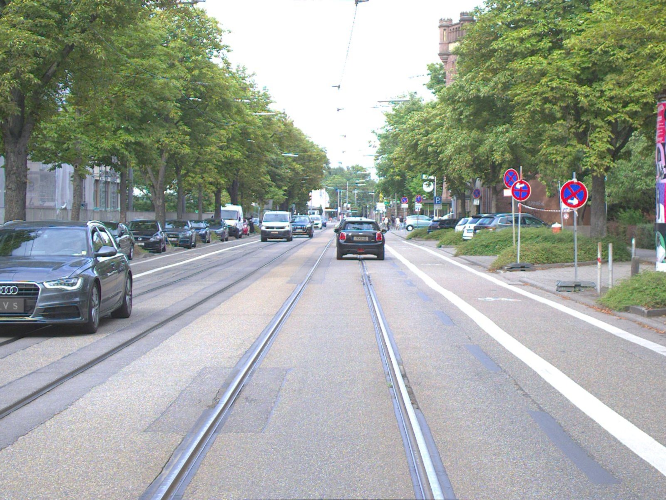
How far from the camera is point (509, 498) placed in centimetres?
776

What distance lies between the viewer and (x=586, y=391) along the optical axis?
1269 centimetres

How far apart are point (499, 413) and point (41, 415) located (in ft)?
11.5

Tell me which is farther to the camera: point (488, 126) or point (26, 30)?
point (488, 126)

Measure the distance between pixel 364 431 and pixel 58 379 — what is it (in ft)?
13.7

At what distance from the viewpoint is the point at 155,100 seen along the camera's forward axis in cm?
4824

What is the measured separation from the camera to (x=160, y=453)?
9.04 metres

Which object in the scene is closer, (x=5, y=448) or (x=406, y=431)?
(x=5, y=448)

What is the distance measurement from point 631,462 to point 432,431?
1579mm

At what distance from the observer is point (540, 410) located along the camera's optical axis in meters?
11.4

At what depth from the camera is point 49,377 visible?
1331 centimetres

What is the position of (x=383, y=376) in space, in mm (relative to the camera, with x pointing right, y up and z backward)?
(485, -1190, -13594)

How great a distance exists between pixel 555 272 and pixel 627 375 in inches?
999

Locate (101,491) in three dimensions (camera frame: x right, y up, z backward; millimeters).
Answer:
(-1274, -1318, -7865)

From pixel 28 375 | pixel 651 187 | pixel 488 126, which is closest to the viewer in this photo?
pixel 28 375

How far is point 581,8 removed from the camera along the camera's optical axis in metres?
43.7

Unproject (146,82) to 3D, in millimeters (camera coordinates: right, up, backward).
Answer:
(-6214, 5529, -47536)

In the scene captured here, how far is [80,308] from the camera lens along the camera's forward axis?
17988 mm

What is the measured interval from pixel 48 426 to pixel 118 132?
1607 inches

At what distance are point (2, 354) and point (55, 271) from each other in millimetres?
2695

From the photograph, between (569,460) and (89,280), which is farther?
(89,280)

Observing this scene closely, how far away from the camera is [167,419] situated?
10575mm

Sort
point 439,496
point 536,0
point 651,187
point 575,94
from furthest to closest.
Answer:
point 651,187
point 536,0
point 575,94
point 439,496
